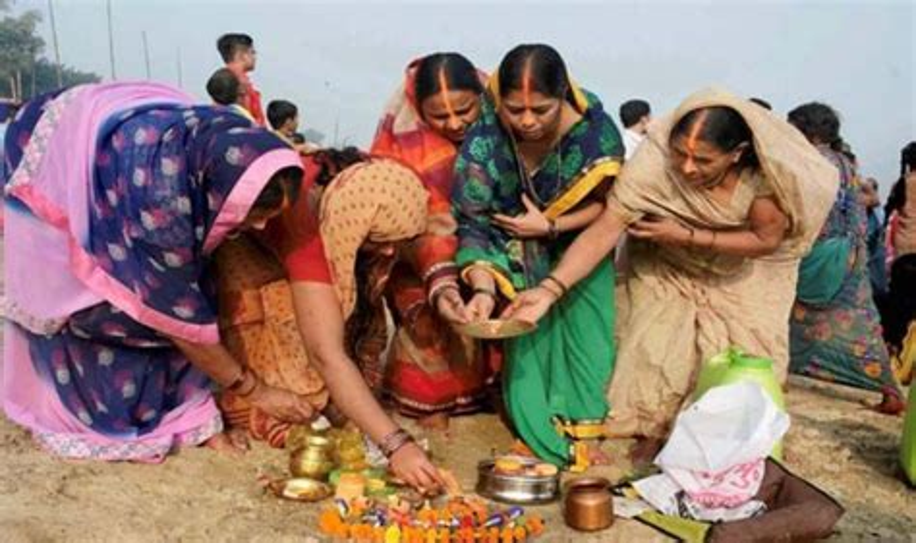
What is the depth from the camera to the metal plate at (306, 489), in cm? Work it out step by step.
Edges: (274, 488), (330, 491)
Physical size across the line of sight: about 18.6 cm
Size in the image = sqrt((330 - 274)^2 + (491 - 488)^2) = 56 px
Focal length: about 990 px
Depth = focal length * physical size / size in the image = 990 * 18.6 / 56 = 328.8 cm
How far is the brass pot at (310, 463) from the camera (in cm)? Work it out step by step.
Edges: (288, 461), (333, 461)
Physical size across the line of sight: about 15.2 cm
Size in the image = 333 - 288 = 45 px
Depth = focal length * physical size / size in the image = 990 * 15.2 / 45 = 334.4 cm
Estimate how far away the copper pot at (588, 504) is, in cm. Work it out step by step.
Edges: (588, 477), (588, 532)
Physical size across the line of sight: about 17.3 cm
Size in the image = 532 - 477 = 55 px
Depth = focal length * physical size / size in the image = 990 * 17.3 / 55 = 311.4 cm
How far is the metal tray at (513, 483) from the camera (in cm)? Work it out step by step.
Edges: (476, 482), (560, 482)
Physical size across the line of sight: about 28.2 cm
Size in the image = 560 - 476 = 84 px
Depth = focal length * physical size / size in the image = 990 * 28.2 / 84 = 332.4 cm
